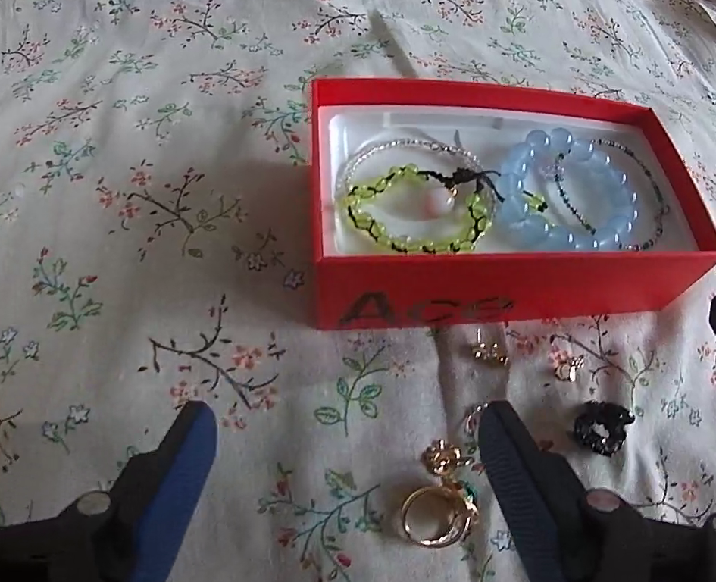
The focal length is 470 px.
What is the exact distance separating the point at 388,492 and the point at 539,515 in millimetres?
96

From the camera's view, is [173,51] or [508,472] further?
[173,51]

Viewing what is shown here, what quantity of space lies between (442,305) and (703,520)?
16.4 cm

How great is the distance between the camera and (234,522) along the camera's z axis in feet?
0.492

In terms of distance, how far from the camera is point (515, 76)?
28.6cm

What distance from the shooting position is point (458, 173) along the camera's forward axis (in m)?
0.183

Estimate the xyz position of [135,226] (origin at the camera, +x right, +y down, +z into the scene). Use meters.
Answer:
(-0.105, -0.031, 0.202)

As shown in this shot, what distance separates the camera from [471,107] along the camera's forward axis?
7.88 inches

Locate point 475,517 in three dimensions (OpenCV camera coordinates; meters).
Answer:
(0.046, 0.087, 0.161)

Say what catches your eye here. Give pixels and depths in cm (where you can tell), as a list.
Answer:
- pale blue chunky bracelet (561, 192)
- red box (508, 287): 16.8 cm
- green beaded bracelet (417, 215)
- thin clear-bead bracelet (403, 148)
- small black hair clip (604, 424): 16.5 cm
- floral bedspread (60, 192): 20.6 cm

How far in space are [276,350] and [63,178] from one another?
0.154 metres

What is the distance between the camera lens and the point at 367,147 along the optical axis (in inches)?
7.61

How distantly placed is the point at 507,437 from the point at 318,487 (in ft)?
0.289

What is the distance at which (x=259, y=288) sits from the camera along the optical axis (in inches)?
7.64

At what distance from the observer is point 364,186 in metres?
0.177

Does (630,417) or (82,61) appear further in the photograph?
(82,61)

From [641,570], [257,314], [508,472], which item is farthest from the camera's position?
[257,314]

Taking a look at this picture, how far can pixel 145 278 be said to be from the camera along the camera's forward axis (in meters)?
0.188
